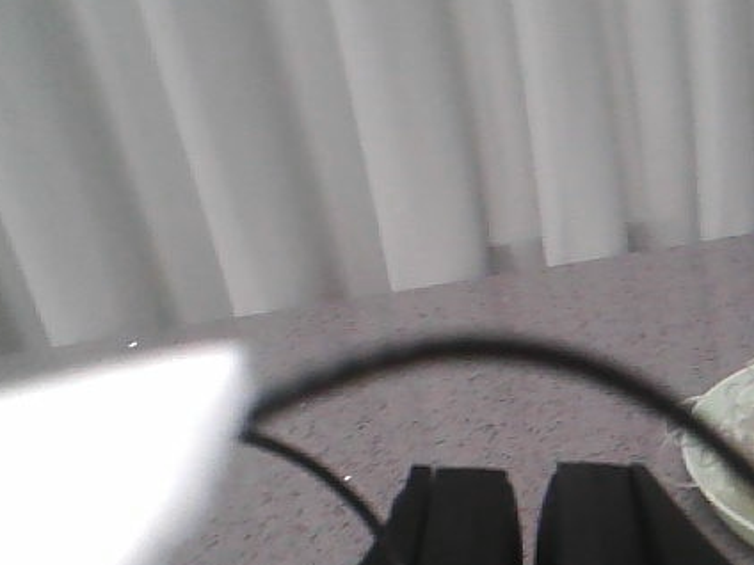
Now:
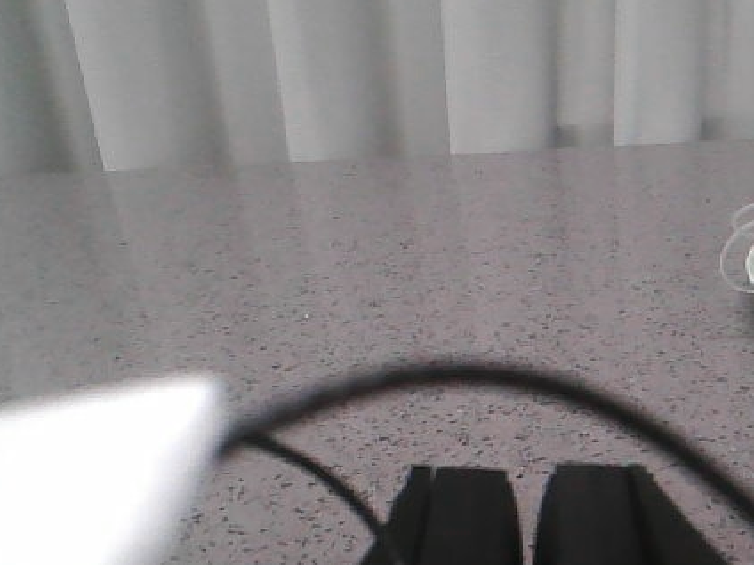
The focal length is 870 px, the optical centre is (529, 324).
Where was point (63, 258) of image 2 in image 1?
hidden
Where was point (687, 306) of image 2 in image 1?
hidden
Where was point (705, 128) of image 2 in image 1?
[632, 232]
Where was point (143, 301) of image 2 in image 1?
hidden
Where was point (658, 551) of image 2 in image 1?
on the gripper
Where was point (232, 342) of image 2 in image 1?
out of view
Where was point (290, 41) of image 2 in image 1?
[223, 207]
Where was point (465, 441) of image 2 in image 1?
out of view
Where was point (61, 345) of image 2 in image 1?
out of view
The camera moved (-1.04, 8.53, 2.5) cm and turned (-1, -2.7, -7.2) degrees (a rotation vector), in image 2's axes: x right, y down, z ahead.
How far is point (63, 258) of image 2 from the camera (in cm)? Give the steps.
Match in image 1: hidden, so can't triangulate
Estimated depth: about 51.2 cm
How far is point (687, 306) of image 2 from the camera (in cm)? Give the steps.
Match in image 1: hidden, so can't triangulate
Estimated depth: about 39.0 cm
